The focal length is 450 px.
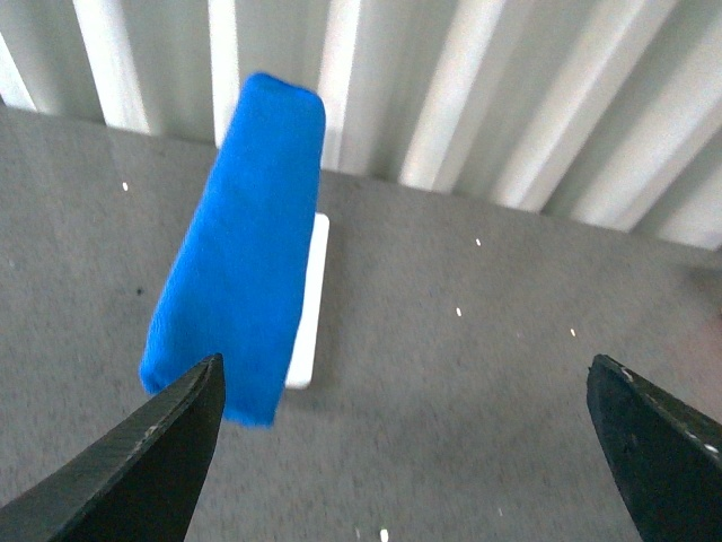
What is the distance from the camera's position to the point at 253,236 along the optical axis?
0.32m

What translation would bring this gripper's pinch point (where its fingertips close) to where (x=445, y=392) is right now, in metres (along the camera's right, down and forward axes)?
(0.077, 0.095, 0.355)

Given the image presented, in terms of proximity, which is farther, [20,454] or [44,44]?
[44,44]

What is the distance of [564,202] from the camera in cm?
69.8

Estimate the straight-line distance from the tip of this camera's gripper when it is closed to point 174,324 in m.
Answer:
0.19

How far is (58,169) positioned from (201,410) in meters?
0.61

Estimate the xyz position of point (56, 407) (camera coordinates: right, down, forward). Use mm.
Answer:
(-253, 108, 372)

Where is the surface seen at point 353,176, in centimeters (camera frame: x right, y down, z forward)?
(-1.0, -15.3, 68.3)

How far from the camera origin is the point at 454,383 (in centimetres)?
46.6

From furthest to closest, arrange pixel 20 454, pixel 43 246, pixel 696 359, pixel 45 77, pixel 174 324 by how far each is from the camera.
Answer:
pixel 45 77 → pixel 696 359 → pixel 43 246 → pixel 20 454 → pixel 174 324

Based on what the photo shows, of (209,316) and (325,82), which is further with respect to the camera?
(325,82)

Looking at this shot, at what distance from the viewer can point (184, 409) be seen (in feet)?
0.26

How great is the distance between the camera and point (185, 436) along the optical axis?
81mm

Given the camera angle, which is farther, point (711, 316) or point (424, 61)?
point (711, 316)

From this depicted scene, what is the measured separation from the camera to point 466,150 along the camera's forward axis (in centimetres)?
62.8

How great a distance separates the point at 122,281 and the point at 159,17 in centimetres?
32.9

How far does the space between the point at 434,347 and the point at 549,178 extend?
324mm

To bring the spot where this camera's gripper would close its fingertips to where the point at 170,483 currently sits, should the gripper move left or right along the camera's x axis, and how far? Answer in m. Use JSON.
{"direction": "left", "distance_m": 0.042}

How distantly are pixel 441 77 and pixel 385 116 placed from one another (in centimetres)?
9.2

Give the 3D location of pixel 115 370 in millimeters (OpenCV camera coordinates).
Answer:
(-220, 84, 402)

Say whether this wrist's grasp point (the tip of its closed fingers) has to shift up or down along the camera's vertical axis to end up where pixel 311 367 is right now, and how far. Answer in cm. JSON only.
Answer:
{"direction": "down", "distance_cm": 6.7}

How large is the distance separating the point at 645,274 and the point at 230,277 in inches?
24.58

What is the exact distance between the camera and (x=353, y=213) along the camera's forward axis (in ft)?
2.04

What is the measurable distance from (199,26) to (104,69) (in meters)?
0.14

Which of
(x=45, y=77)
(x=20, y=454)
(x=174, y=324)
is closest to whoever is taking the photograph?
(x=174, y=324)

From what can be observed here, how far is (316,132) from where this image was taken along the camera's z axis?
434mm

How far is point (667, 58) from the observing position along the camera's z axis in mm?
530
